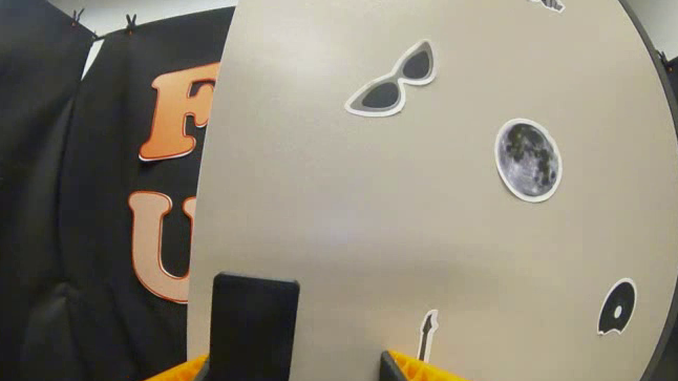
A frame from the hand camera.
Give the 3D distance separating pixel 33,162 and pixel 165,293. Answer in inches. 24.6 in
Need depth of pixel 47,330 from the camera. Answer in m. 0.685 m
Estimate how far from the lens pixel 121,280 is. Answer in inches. 33.1 in
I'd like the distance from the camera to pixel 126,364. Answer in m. 0.777 m
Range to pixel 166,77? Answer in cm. 96.4 cm
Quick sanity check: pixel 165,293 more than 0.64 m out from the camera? yes
